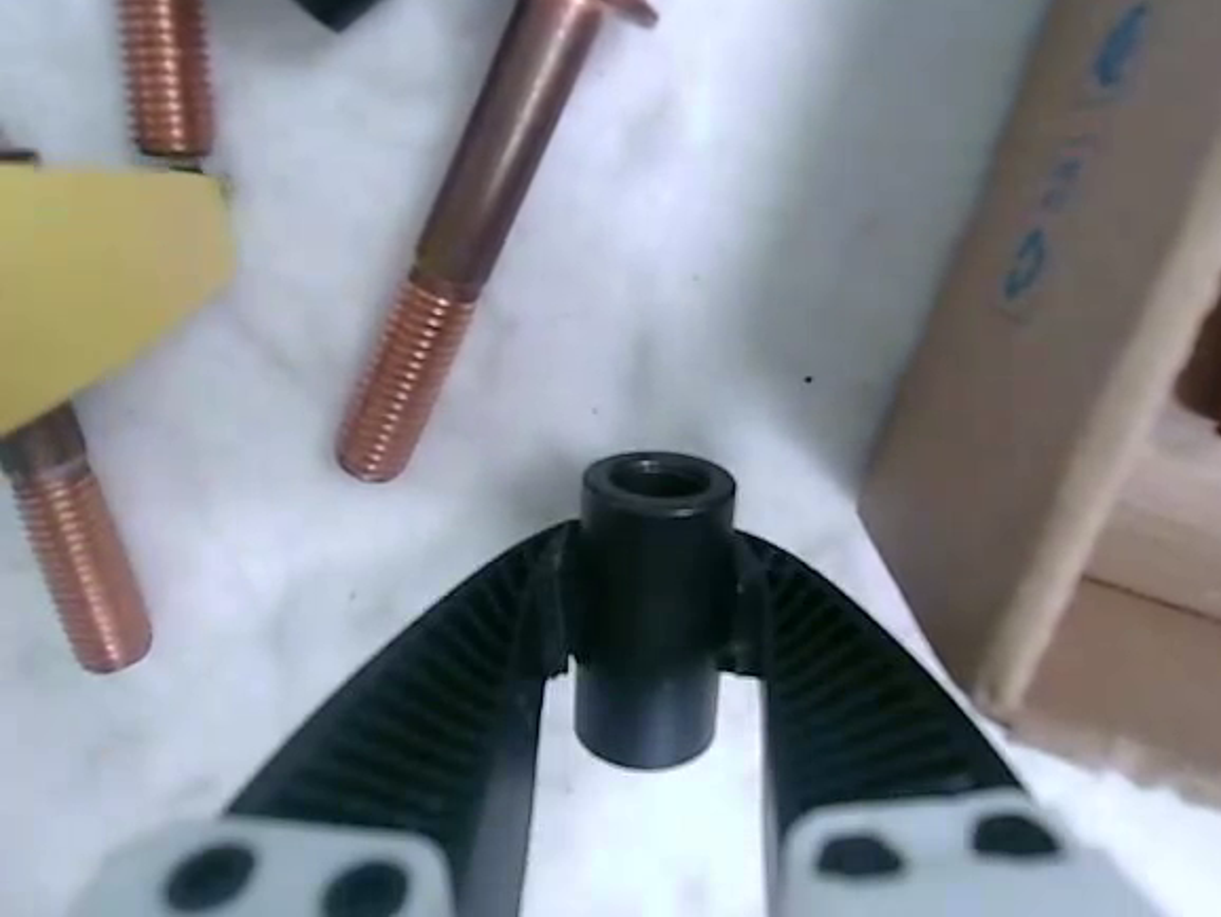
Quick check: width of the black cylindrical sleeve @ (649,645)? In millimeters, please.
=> Approx. 19 mm.
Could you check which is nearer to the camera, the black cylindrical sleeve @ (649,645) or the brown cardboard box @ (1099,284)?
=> The brown cardboard box.
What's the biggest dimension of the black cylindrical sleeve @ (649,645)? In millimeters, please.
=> Approx. 41 mm.
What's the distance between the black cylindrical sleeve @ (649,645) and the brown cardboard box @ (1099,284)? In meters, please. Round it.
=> Approx. 0.07 m.
